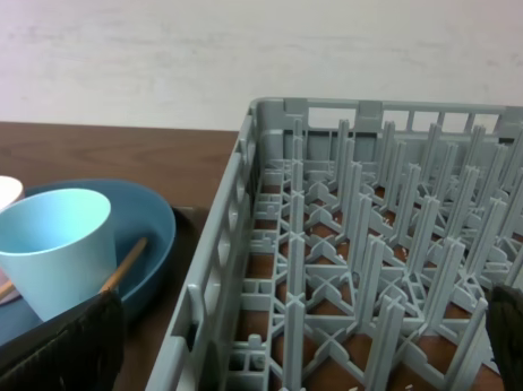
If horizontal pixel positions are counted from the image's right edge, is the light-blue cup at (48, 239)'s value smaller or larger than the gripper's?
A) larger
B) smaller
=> A)
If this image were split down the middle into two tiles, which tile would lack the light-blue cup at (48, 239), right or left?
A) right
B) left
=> A)
